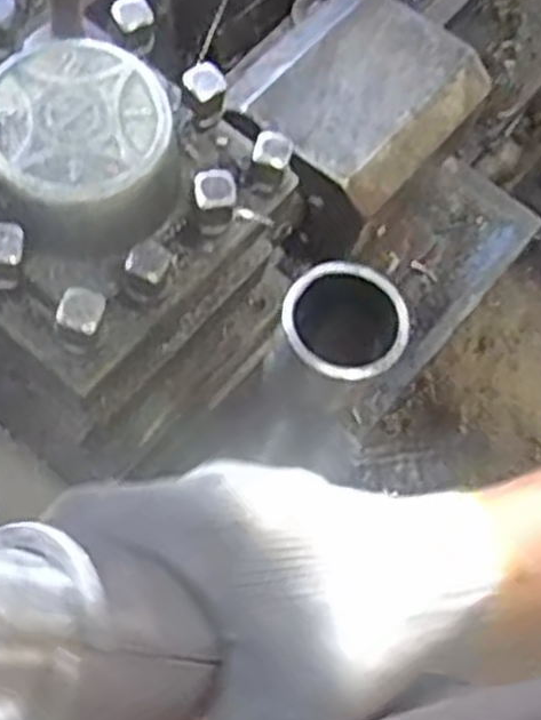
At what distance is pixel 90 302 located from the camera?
34.4cm

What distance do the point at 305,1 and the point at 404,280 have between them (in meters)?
0.253

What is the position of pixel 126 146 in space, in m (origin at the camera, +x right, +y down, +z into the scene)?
(-0.061, -0.088, 0.374)

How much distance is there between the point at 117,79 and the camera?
0.386 metres

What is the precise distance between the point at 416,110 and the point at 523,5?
0.382 m

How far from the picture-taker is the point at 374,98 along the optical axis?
0.565 m

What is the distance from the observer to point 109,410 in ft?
1.464

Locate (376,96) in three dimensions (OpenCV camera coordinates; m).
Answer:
(0.059, -0.156, 0.564)

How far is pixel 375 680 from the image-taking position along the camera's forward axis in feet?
0.860

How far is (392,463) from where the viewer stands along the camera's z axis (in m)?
1.509

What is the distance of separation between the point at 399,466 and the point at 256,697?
1.275m

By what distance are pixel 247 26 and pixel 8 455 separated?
1.835 feet

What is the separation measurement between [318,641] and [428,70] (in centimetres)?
41.4

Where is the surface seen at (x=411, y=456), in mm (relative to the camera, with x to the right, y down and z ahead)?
(219, 159, 1520)

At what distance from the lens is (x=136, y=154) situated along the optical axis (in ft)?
1.225

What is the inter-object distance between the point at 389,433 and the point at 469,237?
34.85 inches

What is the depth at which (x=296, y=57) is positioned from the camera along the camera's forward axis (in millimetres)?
560

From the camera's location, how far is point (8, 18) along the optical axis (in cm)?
39.4
